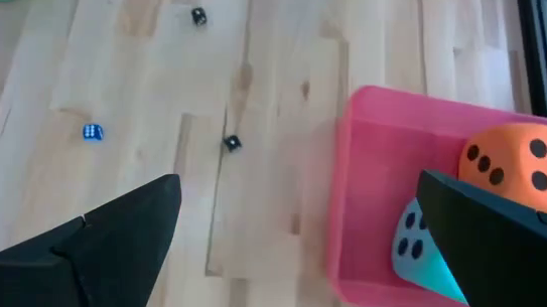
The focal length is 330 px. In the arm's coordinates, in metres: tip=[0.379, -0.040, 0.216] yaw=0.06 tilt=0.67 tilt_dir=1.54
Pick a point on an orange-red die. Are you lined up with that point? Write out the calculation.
Orange-red die: at (525, 160)
Where the gripper would land if it went straight down: (269, 222)
Gap right in the picture ≈ 0.215 m
Gap up in the picture ≈ 0.049 m
Picture right, in the arm's axes = (cos(yaw), sin(yaw)) = (cos(0.06), sin(0.06)) = (0.998, 0.060)
Picture up, in the arm's axes = (-sin(yaw), cos(yaw)) = (-0.060, 0.998)
Move = gap right · picture right + gap up · picture up = 0.215 · (0.998, 0.060) + 0.049 · (-0.060, 0.998) = (0.212, 0.062) m
Target = tip + move = (0.379, -0.040) + (0.212, 0.062) = (0.591, 0.022) m
Distance to move = √(0.212² + 0.062²) = 0.221 m
Lined up (within 0.02 m)? 0.221 ≥ 0.02, so no
